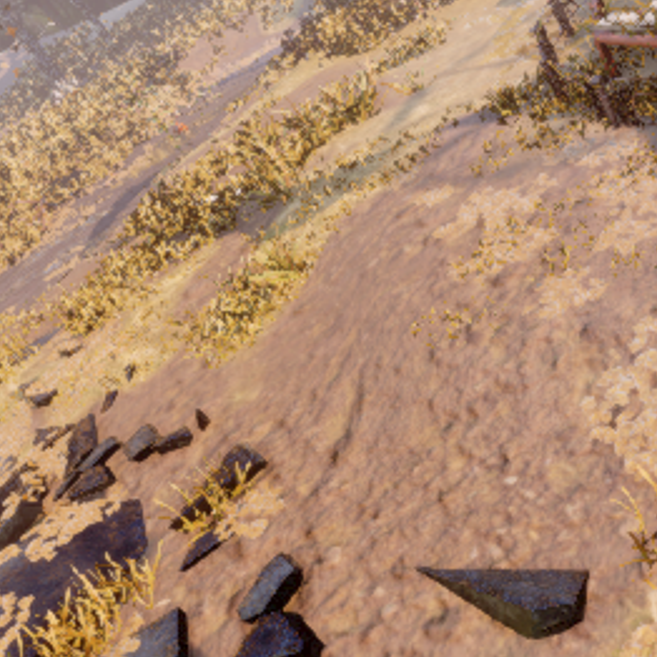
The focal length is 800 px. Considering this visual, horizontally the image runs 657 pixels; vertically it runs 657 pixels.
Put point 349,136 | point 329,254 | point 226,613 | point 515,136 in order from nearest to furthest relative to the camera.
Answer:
point 226,613
point 515,136
point 329,254
point 349,136

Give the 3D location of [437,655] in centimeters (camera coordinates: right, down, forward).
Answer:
(77, 221, 548)

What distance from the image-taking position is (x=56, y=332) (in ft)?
54.1

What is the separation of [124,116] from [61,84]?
1432 inches

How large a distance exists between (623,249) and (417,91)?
10.5 meters

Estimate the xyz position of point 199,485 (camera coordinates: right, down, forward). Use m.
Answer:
(-1.32, 1.69, 9.18)

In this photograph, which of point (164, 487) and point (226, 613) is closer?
point (226, 613)

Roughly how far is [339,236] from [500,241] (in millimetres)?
3916

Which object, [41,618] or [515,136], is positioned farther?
[515,136]

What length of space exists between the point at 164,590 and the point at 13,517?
132 inches

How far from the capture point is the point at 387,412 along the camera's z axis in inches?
318

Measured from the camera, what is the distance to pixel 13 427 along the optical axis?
14.0m

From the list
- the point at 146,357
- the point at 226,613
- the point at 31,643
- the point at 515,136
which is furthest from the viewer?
the point at 146,357

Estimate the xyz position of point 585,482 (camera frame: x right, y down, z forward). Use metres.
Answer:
(1.97, 1.17, 5.90)

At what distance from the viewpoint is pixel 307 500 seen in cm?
780

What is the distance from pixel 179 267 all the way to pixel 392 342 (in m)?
7.88

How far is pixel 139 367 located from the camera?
42.2 feet

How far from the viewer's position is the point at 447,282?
896 cm

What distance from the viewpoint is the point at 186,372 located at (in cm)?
1197

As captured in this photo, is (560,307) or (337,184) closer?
(560,307)

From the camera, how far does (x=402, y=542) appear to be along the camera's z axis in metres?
6.56

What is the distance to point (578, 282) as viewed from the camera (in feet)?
24.3

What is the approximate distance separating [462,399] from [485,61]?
11.3 meters
